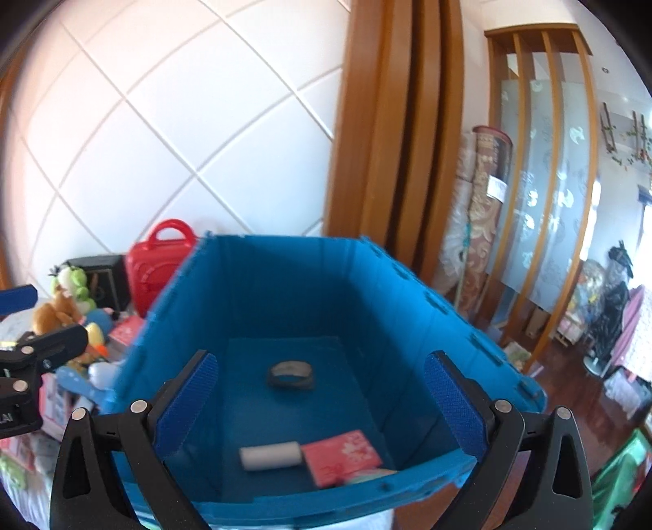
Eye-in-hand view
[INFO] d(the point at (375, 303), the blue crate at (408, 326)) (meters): 0.125
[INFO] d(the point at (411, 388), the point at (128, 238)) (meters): 0.911
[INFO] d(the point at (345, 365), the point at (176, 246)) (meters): 0.560
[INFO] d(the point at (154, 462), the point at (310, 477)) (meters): 0.410
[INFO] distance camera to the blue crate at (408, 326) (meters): 0.402
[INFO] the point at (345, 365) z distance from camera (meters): 0.611
